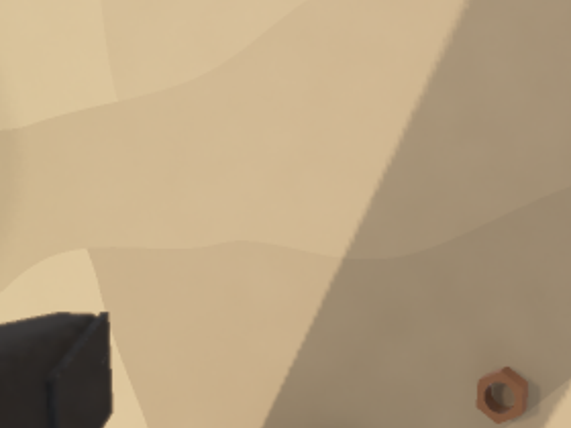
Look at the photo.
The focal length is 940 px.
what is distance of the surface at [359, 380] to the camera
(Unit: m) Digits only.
0.214
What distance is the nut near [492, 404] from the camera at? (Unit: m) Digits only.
0.196
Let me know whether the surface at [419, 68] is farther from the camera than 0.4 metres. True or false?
false
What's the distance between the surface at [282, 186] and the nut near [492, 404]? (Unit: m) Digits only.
0.068
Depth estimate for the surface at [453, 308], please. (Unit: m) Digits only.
0.201
